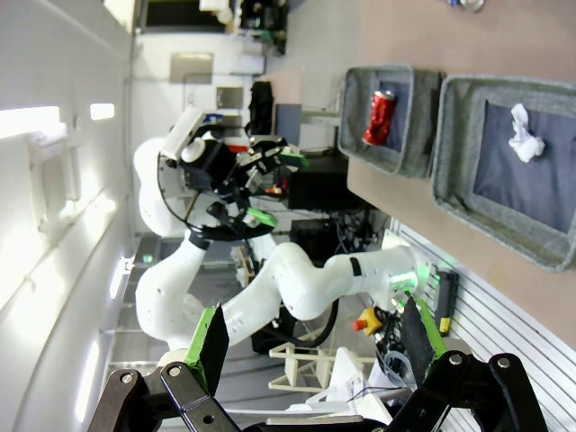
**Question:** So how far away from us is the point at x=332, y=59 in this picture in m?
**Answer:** 3.00 meters

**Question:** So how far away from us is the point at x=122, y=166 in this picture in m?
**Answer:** 4.91 meters

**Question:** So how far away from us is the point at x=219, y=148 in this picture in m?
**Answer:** 0.45 meters

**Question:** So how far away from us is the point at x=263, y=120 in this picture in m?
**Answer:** 2.33 meters

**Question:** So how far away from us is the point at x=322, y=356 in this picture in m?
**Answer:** 2.36 meters

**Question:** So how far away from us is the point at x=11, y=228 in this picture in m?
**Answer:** 1.63 meters

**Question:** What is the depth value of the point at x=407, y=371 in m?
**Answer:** 0.91 meters

